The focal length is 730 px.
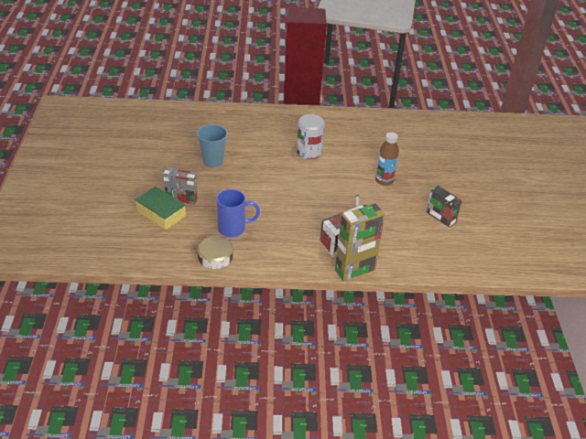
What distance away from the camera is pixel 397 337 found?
2.561m

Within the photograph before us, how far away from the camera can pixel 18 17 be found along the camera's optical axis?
4144mm

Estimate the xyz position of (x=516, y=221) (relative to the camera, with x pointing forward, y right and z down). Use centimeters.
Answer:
(192.3, 58.8, 0.6)

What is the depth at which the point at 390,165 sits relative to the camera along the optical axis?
196.3 centimetres

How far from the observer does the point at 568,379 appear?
2.461 metres

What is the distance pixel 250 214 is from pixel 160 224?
0.756 feet

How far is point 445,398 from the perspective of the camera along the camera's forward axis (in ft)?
7.812

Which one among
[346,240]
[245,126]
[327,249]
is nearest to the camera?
[346,240]

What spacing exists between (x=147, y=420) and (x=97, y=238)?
29.21 inches

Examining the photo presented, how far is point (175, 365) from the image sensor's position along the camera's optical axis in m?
2.427

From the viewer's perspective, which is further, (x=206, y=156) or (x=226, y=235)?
(x=206, y=156)

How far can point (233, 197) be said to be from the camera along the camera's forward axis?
71.93 inches

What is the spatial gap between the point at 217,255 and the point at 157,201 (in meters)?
0.245

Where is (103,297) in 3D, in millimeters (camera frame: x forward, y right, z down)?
(2630, -679, 281)

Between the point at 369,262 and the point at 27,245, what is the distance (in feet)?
2.703

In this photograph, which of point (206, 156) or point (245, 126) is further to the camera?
point (245, 126)

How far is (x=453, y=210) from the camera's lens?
1852mm
